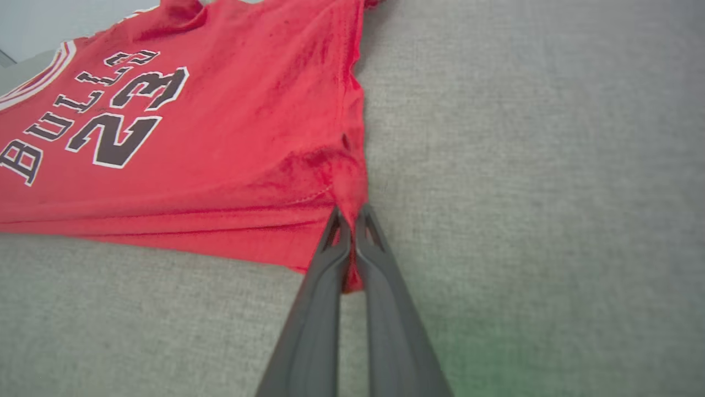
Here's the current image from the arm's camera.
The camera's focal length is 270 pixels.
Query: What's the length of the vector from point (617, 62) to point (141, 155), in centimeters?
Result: 29.0
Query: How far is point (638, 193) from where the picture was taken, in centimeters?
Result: 10.7
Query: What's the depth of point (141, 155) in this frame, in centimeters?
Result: 16.5
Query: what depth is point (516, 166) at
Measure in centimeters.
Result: 12.0
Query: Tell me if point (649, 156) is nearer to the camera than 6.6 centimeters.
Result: no
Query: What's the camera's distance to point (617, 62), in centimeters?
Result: 14.6
